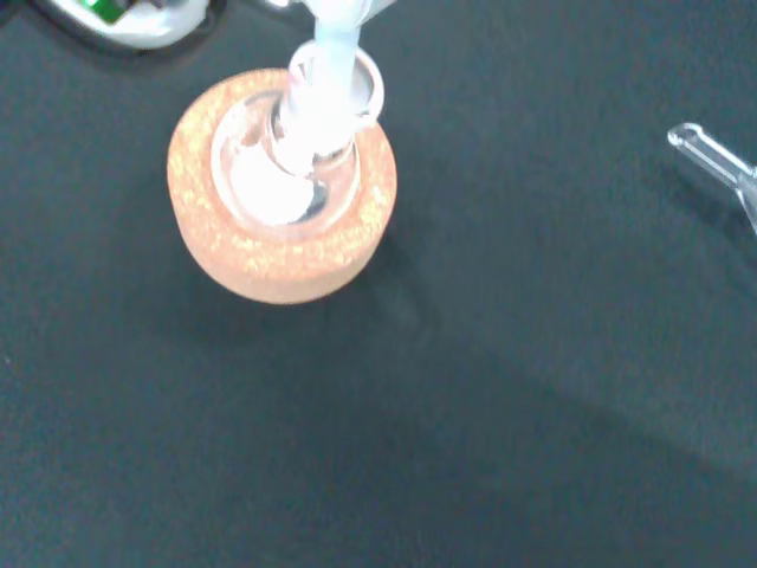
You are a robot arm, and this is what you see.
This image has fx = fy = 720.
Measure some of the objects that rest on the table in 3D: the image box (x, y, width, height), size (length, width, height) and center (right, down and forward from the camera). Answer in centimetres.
round cork stand: [167, 69, 229, 235], [7.7, 7.2, 3.1], [-3.6, -3.1, 25.9] cm

